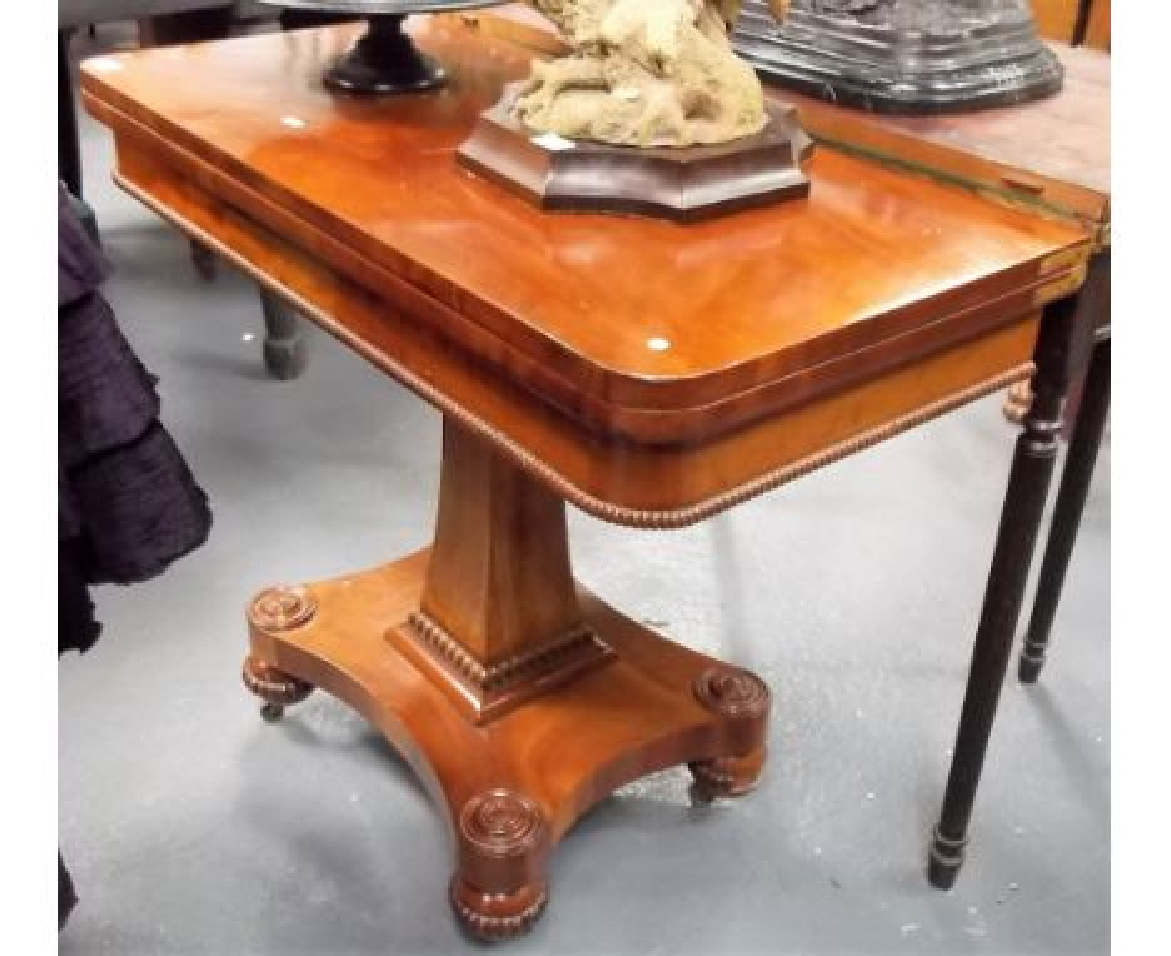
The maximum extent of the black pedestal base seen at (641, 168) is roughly 30 centimeters.
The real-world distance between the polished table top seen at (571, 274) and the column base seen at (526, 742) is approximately 68 centimeters.
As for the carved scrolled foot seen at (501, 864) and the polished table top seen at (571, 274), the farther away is the carved scrolled foot.
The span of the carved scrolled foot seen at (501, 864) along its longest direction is 15 centimeters.
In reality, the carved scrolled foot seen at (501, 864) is 8 centimeters wide.
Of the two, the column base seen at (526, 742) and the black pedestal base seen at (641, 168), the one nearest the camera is the black pedestal base.
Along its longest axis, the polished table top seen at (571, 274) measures 81 centimeters.
